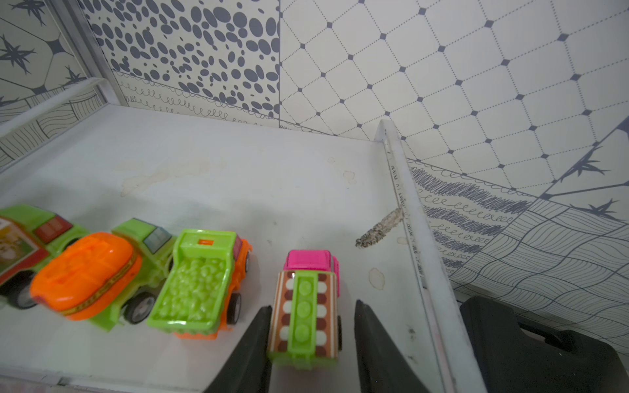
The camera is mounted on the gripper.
How far forward must the end effector still travel before its fingertips draw even with the top board at (238,177)? Spell it out.
One hundred millimetres.
Is the robot's tool lined up with the top board at (238,177), allowing 28 millimetres of error? True or false?
False.
What lateral and vertical jog brings the TCP onto the line toward the green dump truck at (200,283)? Spell it out.
Left: forty-six millimetres / up: seventeen millimetres.
How far from the tips of my gripper is the pink-cabbed car at (307,306)? Spell it out.
Fifteen millimetres.
Find the depth of the green dump truck at (200,283). Spell it out.
Ninety millimetres.
